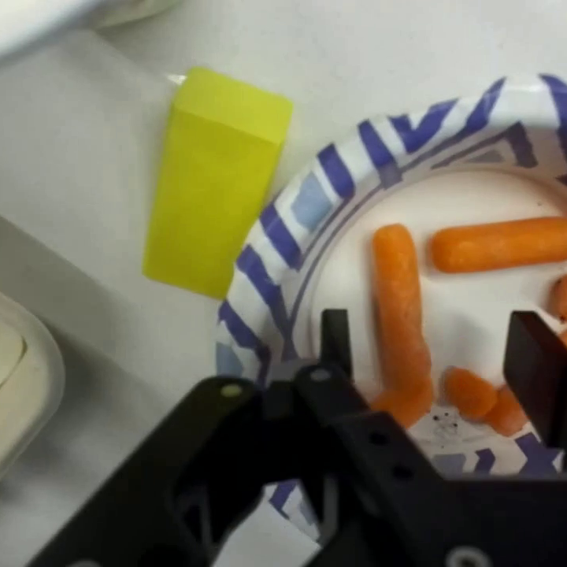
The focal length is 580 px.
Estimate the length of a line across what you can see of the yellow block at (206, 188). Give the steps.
True size ≈ 6.3 cm
Edges: (177, 285), (240, 82)
Size in the image = √((240 − 177)² + (285 − 82)²) = 213 px
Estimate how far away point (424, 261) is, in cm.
18.3
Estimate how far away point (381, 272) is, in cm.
17.6
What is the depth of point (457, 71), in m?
0.169
